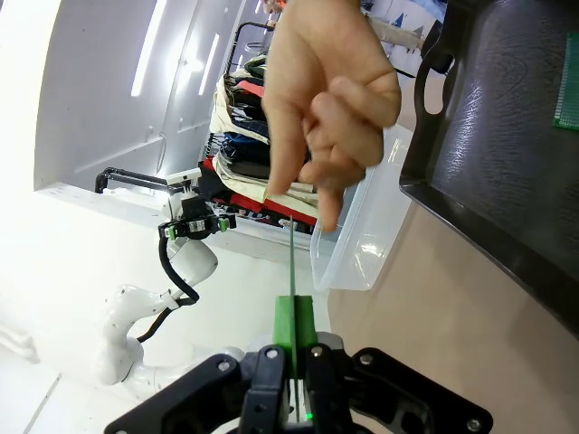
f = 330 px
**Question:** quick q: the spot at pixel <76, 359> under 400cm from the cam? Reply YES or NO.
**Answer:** YES

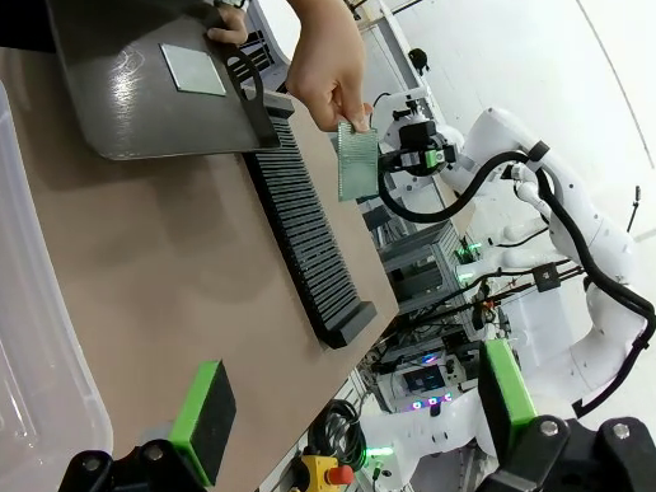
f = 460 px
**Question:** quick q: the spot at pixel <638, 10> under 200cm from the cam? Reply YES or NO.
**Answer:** NO

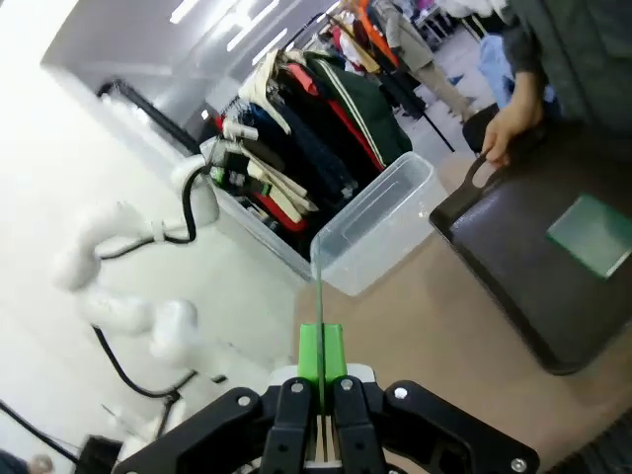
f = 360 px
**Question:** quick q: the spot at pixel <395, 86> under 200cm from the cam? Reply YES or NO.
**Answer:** NO

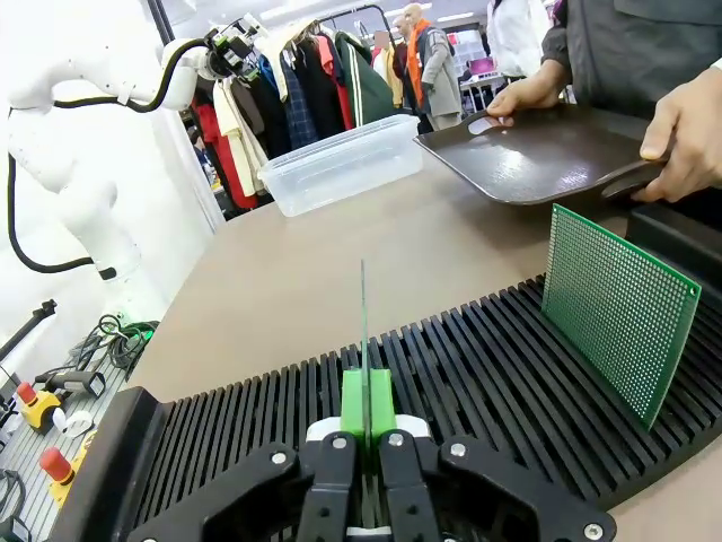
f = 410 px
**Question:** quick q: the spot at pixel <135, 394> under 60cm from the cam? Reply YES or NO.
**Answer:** YES

